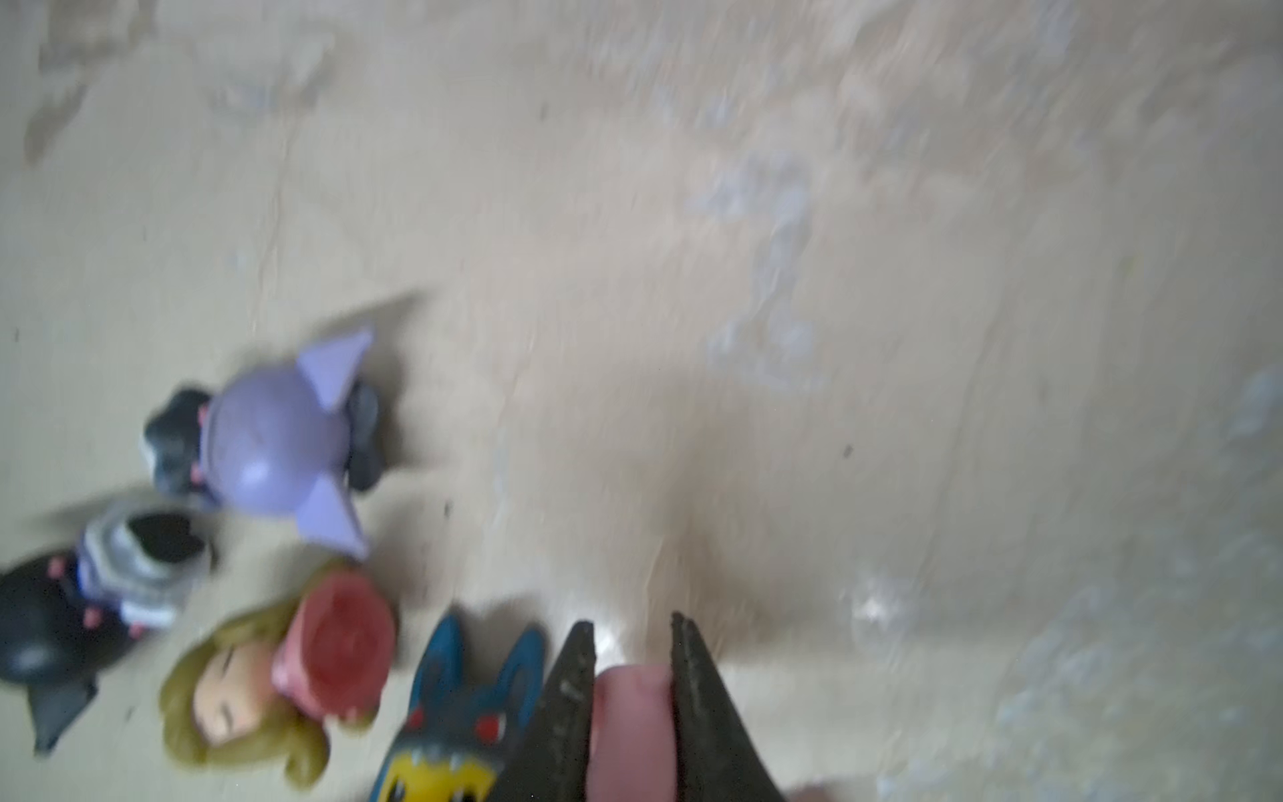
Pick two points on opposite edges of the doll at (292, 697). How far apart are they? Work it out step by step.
Real size ≈ 3.8 cm
Opposite edges: (231, 619), (327, 740)
Size in pixels = √((327 - 231)² + (740 - 619)²) = 154 px
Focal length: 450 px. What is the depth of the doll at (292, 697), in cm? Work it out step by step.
Depth = focal length · real size / size in pixels = 450 · 3.8 / 154 = 11.1 cm
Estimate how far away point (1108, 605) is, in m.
0.11
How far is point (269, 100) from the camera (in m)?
0.14
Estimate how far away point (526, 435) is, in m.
0.13
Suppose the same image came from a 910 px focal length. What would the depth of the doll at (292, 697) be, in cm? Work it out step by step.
Depth = focal length · real size / size in pixels = 910 · 3.8 / 154 = 22.5 cm
